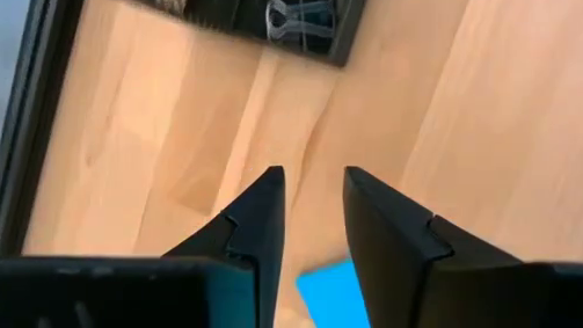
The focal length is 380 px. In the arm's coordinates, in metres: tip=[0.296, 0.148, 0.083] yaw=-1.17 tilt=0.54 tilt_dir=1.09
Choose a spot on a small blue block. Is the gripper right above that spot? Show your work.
Small blue block: pixel (335, 288)
Spot straight below the gripper: (358, 170)
Gap right in the image: about -0.013 m
Gap up in the image: about -0.063 m
Image right, in the arm's axes = (cos(yaw), sin(yaw)) = (cos(-1.17), sin(-1.17)) = (0.390, -0.921)
Image up, in the arm's axes = (-sin(yaw), cos(yaw)) = (0.921, 0.390)
Move = gap right * image right + gap up * image up = -0.013 * (0.390, -0.921) + (-0.063) * (0.921, 0.390) = (-0.063, -0.013) m
Goal = tip + move = (0.296, 0.148) + (-0.063, -0.013) = (0.233, 0.135) m
Distance to move = sqrt((-0.063)^2 + (-0.013)^2) = 0.064 m
Lined up (within 0.02 m)? 0.064 >= 0.02, so no
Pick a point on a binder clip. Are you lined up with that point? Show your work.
Binder clip: pixel (299, 15)
Spot straight below the gripper: (358, 170)
Gap right in the image: about -0.028 m
Gap up in the image: about 0.081 m
Image right, in the arm's axes = (cos(yaw), sin(yaw)) = (cos(-1.17), sin(-1.17)) = (0.390, -0.921)
Image up, in the arm's axes = (-sin(yaw), cos(yaw)) = (0.921, 0.390)
Move = gap right * image right + gap up * image up = -0.028 * (0.390, -0.921) + 0.081 * (0.921, 0.390) = (0.064, 0.057) m
Goal = tip + move = (0.296, 0.148) + (0.064, 0.057) = (0.360, 0.205) m
Distance to move = sqrt(0.064^2 + 0.057^2) = 0.086 m
Lined up (within 0.02 m)? 0.086 >= 0.02, so no
